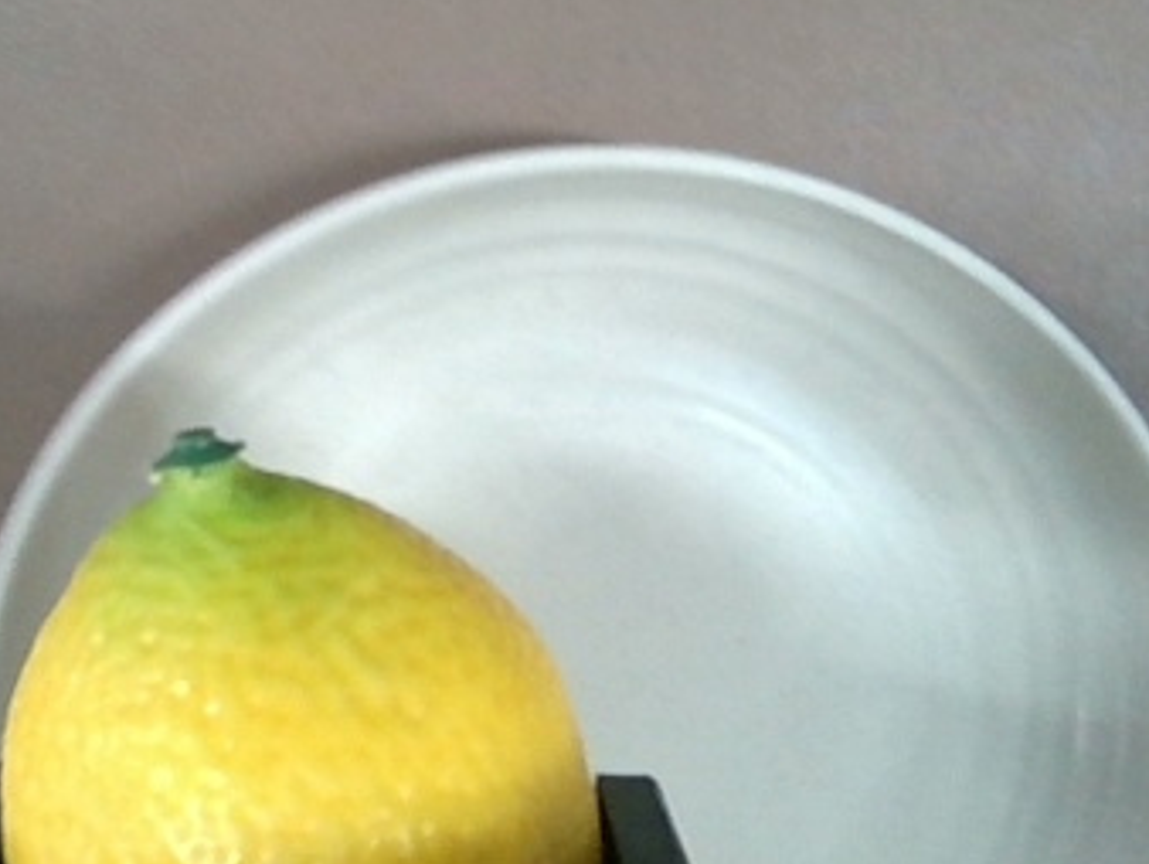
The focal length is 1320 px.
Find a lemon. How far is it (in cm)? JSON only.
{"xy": [304, 831], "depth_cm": 11.8}
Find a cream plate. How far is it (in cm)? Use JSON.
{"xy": [848, 542], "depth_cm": 21.4}
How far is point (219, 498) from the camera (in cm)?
13.8
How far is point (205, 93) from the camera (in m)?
0.21
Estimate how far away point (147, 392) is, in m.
0.20
